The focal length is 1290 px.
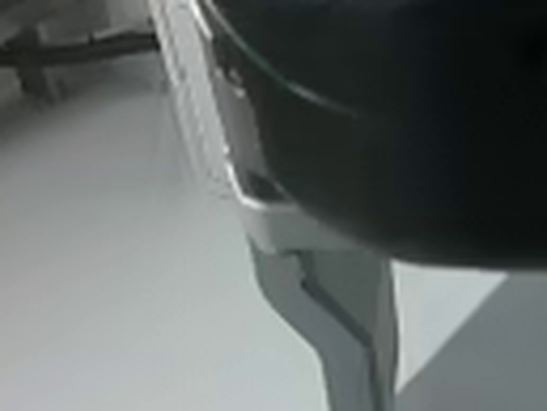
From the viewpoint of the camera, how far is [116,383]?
1.539 meters

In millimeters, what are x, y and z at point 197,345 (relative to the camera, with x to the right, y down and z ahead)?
(-91, 167, 1571)

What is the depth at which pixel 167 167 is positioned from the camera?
6.396 ft

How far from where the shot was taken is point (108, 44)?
2.074 meters

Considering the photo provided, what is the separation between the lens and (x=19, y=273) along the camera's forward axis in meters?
1.770

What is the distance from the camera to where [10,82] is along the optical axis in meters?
2.233

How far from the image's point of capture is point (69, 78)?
2.238 meters

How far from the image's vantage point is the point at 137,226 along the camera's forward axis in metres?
1.825

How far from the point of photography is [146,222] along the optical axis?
182.8 centimetres

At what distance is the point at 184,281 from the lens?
169.2 centimetres
